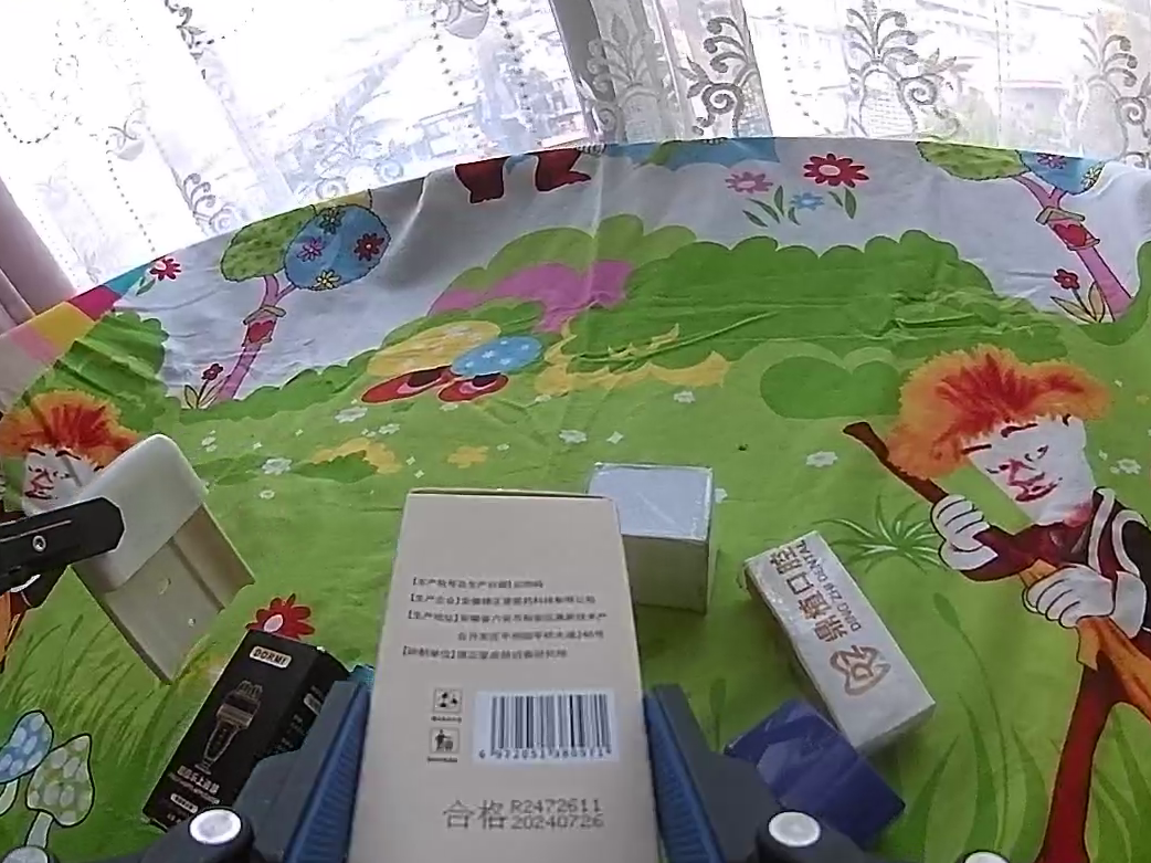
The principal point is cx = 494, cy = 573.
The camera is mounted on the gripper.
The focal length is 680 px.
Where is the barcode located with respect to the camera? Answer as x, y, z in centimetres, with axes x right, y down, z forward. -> (0.0, 3.2, 11.4)
